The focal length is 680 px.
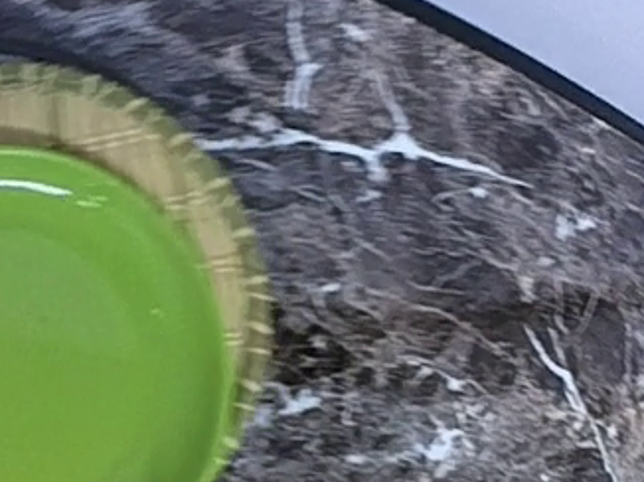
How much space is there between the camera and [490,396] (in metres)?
0.37

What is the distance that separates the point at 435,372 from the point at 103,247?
0.19 metres

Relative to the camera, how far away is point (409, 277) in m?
0.35

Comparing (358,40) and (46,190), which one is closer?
(46,190)

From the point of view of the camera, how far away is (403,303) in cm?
34.5

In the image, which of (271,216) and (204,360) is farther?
(271,216)

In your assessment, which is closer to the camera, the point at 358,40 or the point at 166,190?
the point at 166,190

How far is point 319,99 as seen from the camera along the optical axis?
0.34 metres

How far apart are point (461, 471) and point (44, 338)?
0.23 metres

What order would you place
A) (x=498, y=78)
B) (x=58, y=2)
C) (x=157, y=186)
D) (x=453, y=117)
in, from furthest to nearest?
(x=498, y=78)
(x=453, y=117)
(x=58, y=2)
(x=157, y=186)

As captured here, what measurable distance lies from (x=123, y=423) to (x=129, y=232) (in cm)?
6.8

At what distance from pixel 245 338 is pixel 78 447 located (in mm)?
74

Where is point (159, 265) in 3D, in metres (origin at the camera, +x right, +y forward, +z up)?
(-0.058, 0.236, -0.009)

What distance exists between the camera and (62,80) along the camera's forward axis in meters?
0.23

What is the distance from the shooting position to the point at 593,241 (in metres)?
0.45

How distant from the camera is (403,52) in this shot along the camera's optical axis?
1.249 feet

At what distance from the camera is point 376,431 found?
0.32 metres

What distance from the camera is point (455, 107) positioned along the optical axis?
39.4 centimetres

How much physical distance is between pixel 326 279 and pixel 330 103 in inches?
3.57

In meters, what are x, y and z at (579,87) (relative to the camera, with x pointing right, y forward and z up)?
(0.196, 0.478, 0.112)

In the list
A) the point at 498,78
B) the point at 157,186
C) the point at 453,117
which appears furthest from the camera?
the point at 498,78

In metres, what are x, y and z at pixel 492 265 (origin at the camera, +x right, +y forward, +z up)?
(0.099, 0.386, -0.014)
